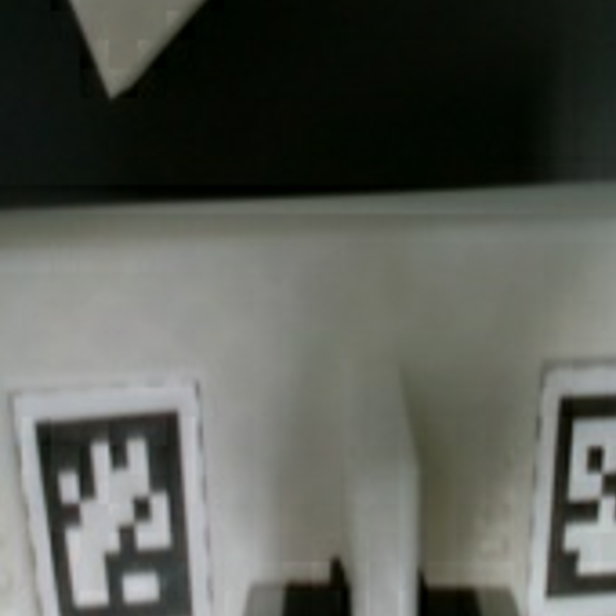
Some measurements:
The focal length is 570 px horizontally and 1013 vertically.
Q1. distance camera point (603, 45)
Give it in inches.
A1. 4.8 inches

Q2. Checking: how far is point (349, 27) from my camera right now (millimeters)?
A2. 120 millimeters

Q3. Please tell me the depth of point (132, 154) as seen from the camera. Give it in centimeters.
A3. 12.5 centimeters

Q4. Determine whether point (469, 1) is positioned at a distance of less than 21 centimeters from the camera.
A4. yep

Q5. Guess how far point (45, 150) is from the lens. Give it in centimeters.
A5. 12.5 centimeters

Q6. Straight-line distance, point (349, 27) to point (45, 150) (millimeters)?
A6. 66 millimeters

